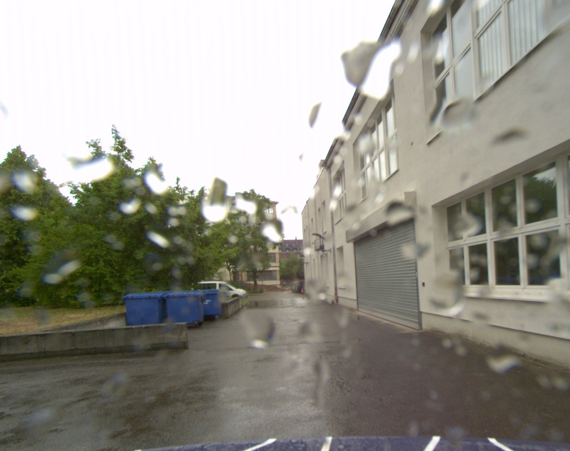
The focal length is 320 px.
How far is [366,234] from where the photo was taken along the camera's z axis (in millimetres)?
11688

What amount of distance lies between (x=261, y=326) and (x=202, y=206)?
10.3 metres

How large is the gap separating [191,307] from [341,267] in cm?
921

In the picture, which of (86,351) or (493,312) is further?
(86,351)

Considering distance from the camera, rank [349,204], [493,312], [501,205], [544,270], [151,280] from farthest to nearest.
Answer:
[151,280] → [349,204] → [544,270] → [501,205] → [493,312]

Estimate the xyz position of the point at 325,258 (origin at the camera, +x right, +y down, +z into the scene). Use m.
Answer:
(2.91, 2.26, 21.71)

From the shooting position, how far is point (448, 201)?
6.78 m

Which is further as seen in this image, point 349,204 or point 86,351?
point 349,204

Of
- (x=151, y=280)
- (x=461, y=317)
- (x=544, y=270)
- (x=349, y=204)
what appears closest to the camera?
(x=461, y=317)

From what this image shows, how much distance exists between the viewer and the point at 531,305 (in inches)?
163

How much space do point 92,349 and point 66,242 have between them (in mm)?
10384

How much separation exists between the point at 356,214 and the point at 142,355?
32.8ft

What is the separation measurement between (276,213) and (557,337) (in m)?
76.6

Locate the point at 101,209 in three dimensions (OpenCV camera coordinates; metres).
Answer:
(-7.81, -0.55, 15.49)

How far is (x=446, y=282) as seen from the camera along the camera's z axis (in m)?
7.10

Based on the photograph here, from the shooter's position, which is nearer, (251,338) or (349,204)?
(251,338)

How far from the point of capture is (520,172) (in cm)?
489

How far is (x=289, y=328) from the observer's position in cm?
1118

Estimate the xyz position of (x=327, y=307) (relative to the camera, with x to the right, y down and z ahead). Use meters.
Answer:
(2.65, 4.99, 19.02)

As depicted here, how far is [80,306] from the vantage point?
1473 centimetres

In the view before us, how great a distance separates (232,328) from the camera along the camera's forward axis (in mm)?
11882

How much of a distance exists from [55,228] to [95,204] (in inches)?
177

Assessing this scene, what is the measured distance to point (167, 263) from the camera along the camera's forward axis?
54.8 feet
